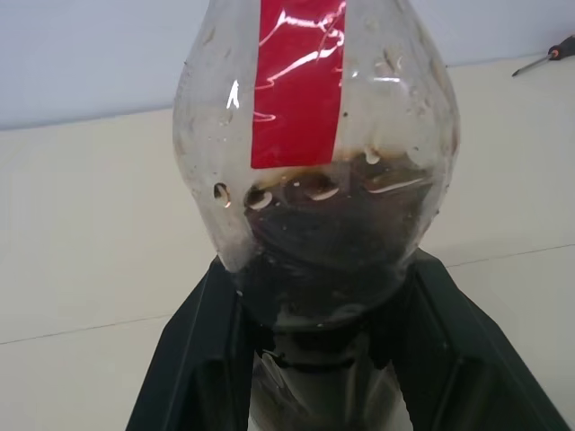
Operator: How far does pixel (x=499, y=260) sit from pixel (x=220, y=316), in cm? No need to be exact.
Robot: 18 cm
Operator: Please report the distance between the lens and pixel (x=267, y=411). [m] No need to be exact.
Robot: 0.08 m
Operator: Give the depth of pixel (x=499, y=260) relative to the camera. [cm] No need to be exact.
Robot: 20 cm
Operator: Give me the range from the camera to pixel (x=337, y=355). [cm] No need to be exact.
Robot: 7 cm
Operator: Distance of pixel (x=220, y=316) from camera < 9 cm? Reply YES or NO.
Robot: YES
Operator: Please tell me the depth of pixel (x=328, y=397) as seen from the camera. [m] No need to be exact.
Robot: 0.08 m
